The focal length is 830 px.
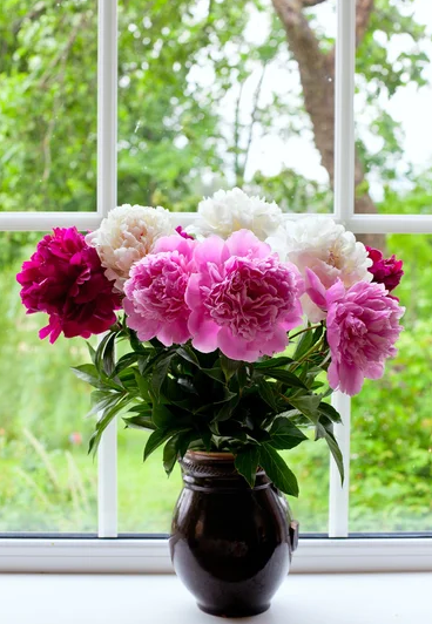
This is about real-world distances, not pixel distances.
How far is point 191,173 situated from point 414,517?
2.77 ft

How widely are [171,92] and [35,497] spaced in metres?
0.88

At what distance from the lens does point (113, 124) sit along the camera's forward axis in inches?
60.6

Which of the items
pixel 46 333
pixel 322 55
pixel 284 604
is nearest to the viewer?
pixel 46 333

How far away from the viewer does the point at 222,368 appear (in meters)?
1.16

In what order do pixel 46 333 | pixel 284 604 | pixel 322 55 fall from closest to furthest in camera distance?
pixel 46 333 < pixel 284 604 < pixel 322 55

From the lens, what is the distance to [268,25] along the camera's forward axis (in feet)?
5.51

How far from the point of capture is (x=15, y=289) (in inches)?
68.0

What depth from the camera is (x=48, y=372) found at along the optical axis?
1.70 meters

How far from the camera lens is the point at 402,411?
1745mm

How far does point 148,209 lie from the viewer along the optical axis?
119 centimetres

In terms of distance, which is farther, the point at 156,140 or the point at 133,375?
the point at 156,140

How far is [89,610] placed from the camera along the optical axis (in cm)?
136

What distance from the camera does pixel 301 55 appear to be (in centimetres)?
167

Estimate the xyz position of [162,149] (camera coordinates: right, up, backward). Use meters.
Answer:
(-0.11, 0.34, -1.73)

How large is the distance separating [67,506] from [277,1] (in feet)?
3.63

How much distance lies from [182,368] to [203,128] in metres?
0.65

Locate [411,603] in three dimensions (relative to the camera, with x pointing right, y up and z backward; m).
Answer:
(0.33, -0.49, -1.41)

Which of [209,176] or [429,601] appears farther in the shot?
[209,176]

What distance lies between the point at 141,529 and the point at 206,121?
2.75 feet

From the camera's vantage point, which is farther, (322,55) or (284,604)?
(322,55)

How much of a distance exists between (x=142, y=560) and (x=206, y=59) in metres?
1.00

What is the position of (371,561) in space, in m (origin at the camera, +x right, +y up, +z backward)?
(0.29, -0.47, -1.57)
